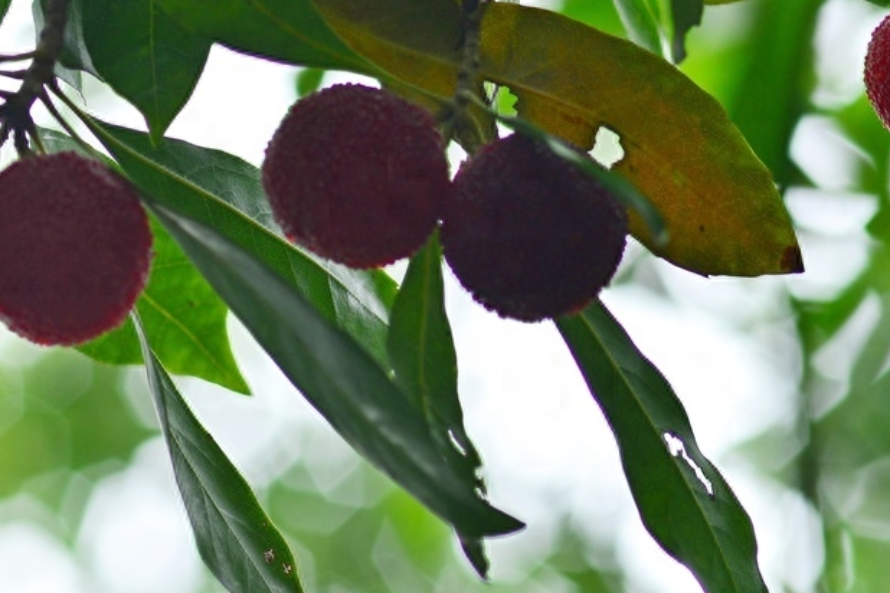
Where along the depth axis is the red bayberry fruit at pixel (x=58, y=249), counting from the camera? Answer in cm. 41.4 cm.
